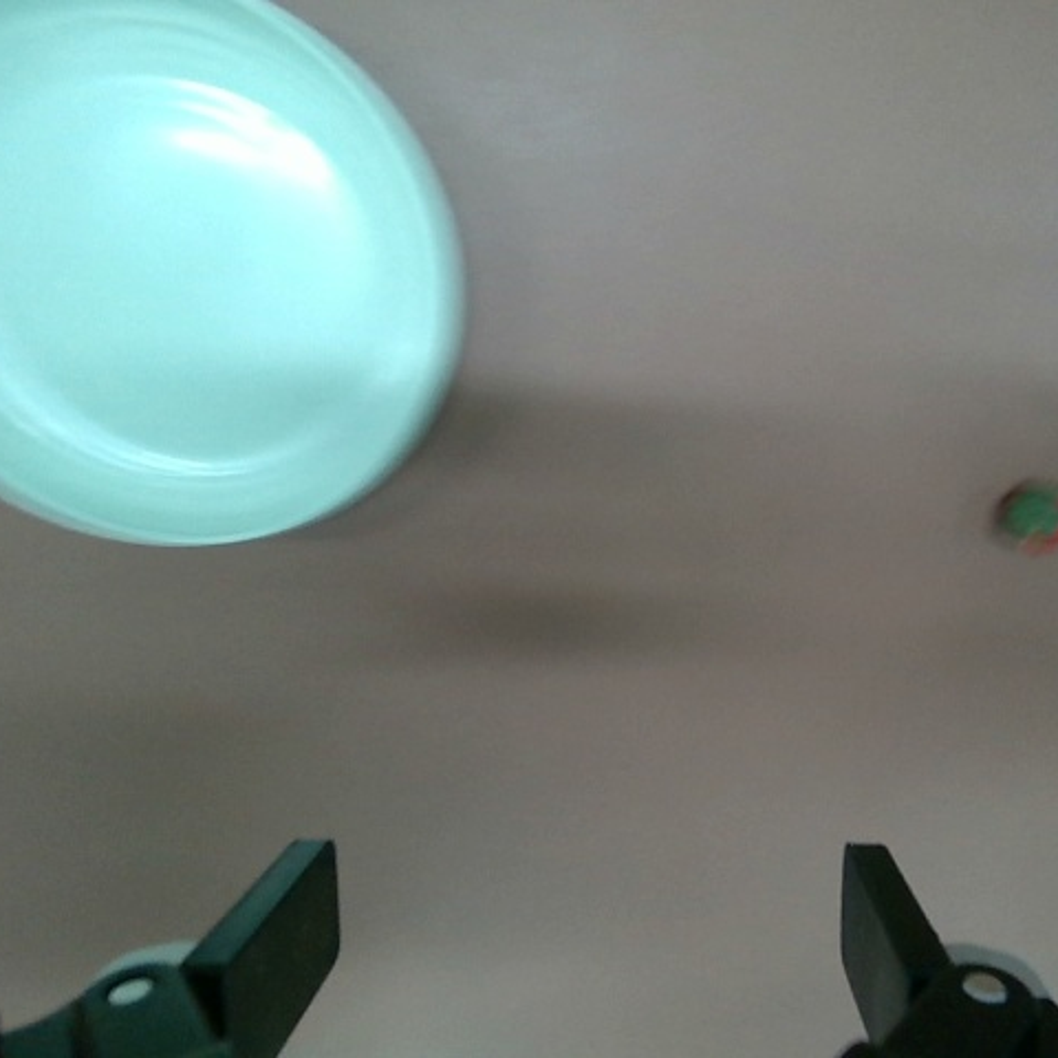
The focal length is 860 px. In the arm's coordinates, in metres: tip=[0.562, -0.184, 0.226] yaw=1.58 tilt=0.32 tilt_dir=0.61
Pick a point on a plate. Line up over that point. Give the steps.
Plate: pixel (201, 265)
Where the gripper would land: (523, 506)
Error right in the image ≈ -0.113 m
Error up in the image ≈ 0.104 m
Image right, in the arm's axes = (cos(yaw), sin(yaw)) = (cos(1.58), sin(1.58)) = (-0.009, 1.000)
Image up, in the arm's axes = (-sin(yaw), cos(yaw)) = (-1.000, -0.009)
Move = error right × image right + error up × image up = -0.113 × (-0.009, 1.000) + 0.104 × (-1.000, -0.009) = (-0.103, -0.114) m
Goal = tip + move = (0.562, -0.184) + (-0.103, -0.114) = (0.459, -0.298) m
Distance to move = √((-0.103)² + (-0.114)²) = 0.154 m
Lined up before the move (within 0.02 m)? 0.154 ≥ 0.02, so no
